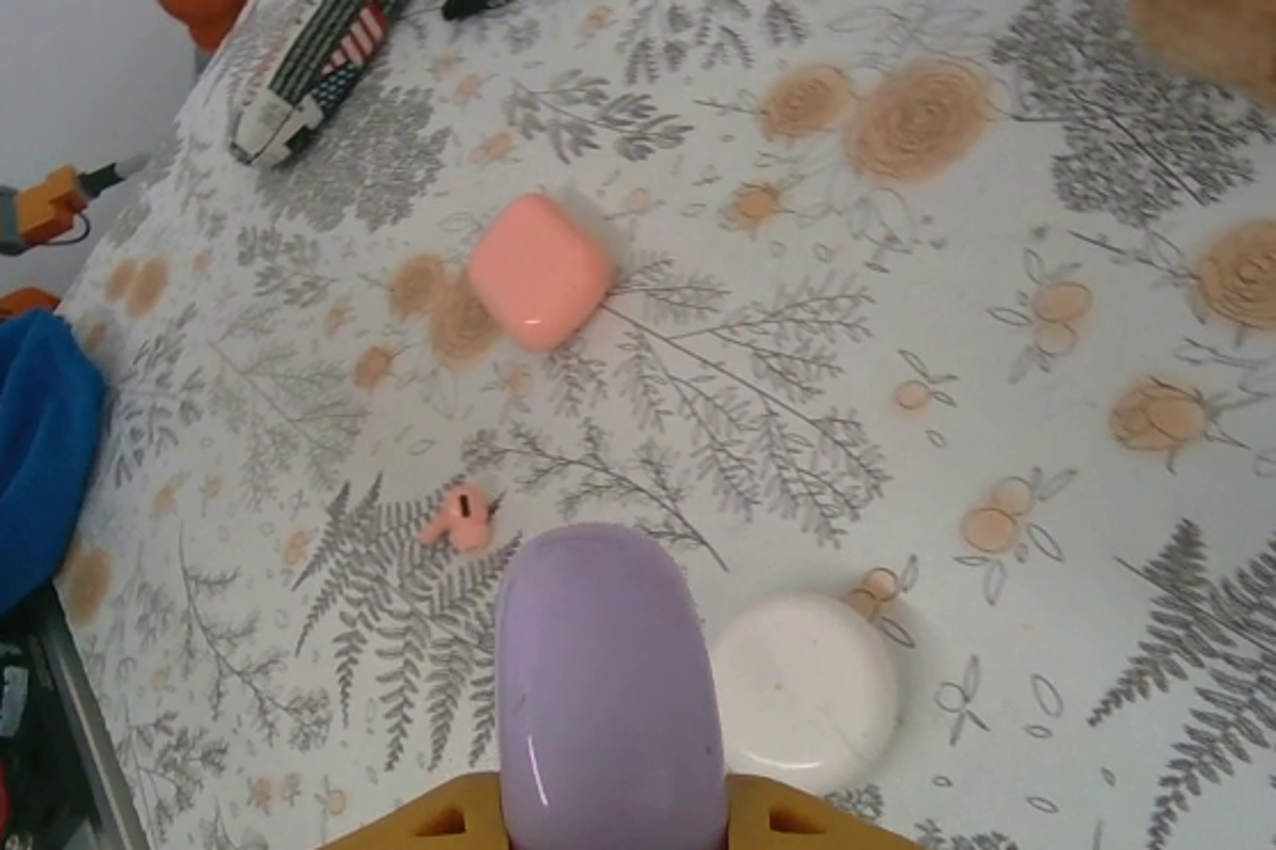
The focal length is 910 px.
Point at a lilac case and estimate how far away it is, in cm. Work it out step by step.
Pixel: (610, 709)
Edges: (500, 781), (721, 762)
Span in pixels = √((721 − 500)² + (781 − 762)²) = 222 px
Real span ≈ 1.9 cm
Depth = focal length × real span ÷ span in pixels = 910 × 1.9 ÷ 222 = 7.8 cm
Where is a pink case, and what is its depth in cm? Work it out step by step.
Pixel: (539, 271)
Edges: (494, 317), (588, 223)
Span in pixels = √((588 − 494)² + (317 − 223)²) = 133 px
Real span ≈ 4.6 cm
Depth = focal length × real span ÷ span in pixels = 910 × 4.6 ÷ 133 = 31.5 cm
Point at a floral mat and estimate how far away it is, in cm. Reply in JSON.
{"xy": [1164, 640], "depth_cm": 19.3}
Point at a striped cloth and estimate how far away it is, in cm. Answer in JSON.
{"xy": [317, 56], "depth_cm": 44.2}
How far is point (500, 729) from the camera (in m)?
0.081
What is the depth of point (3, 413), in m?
0.487
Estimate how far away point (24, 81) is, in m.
0.588
